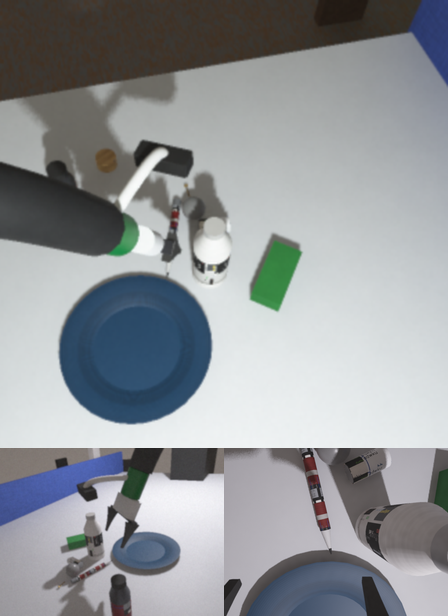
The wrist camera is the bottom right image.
Q: depth of the spot at pixel 282,511
(in millimetres)
A: 220 mm
Q: Which has more distance from the camera: the marker at 317,494 or the bottle at 407,536?
A: the marker
Q: Could you estimate how far the battery at 367,464 is from the camera in millimetres?
A: 199 mm
Q: The marker at 317,494 to the battery at 367,464, how far in millimetres?
A: 67 mm
Q: what is distance of the spot at pixel 233,493 to the camera
(in millimetres)
A: 212 mm
Q: Tell me how far into the scene the spot at pixel 428,476 sits, measured from the camera. (in millimetres)
A: 235 mm
Q: What depth would a depth sensor at the camera report for the spot at pixel 265,572 in millimetres?
A: 226 mm
Q: How far is the spot at pixel 227,498 located from the bottle at 407,536 in millimetres?
A: 207 mm
